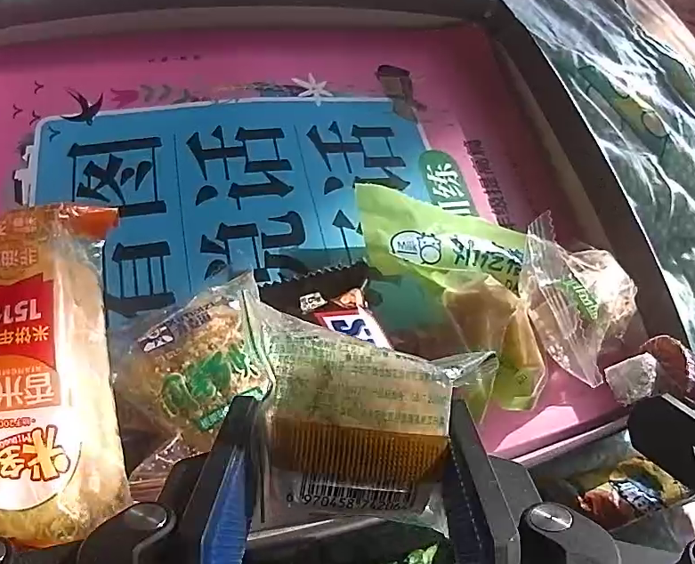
Q: distance between the point at column 139, row 519 and the point at column 400, row 253? (in centimeters)
=> about 12.6 cm
Q: distance between the point at column 546, row 253 and the point at column 119, row 107? (in centimeters)
=> about 17.8 cm
Q: distance between the point at column 581, row 84 and the point at column 512, row 52? (in centimeters)
=> about 5.9 cm
Seen from the camera, which is farther off, the point at column 119, row 107 or the point at column 581, row 84?
=> the point at column 581, row 84
So how far away from us is the point at column 139, row 519 in this picture? (in centimeters)
=> about 7.9 cm
Could you check if the point at column 546, row 253 is closer to the camera than 10 cm? Answer yes or no.
=> no
